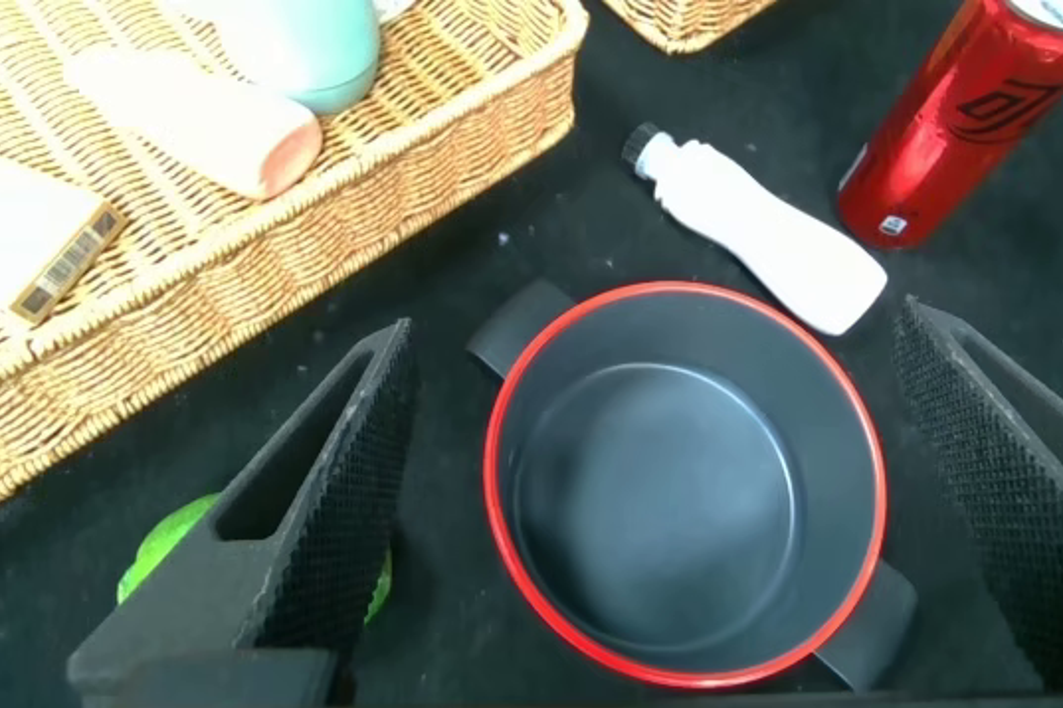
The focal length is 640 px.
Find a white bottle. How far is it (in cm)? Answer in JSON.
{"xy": [818, 269], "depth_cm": 31.1}
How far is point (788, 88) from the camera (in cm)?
40.3
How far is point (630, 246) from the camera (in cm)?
34.2
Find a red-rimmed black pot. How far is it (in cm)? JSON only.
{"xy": [685, 471], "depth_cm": 29.6}
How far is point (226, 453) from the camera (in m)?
0.276
